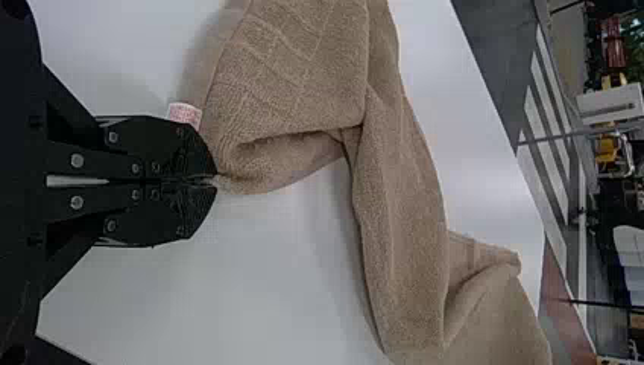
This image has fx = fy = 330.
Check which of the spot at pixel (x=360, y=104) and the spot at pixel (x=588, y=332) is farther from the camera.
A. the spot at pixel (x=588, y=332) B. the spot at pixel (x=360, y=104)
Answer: A
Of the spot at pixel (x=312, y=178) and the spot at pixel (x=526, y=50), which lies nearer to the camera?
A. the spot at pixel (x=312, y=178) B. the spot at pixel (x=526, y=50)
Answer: A
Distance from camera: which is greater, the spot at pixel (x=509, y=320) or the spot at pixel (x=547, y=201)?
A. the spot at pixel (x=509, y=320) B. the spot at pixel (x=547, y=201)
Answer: B
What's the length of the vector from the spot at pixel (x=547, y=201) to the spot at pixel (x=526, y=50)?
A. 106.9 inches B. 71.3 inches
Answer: B
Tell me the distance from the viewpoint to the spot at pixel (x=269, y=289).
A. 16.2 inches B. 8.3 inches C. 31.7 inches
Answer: B
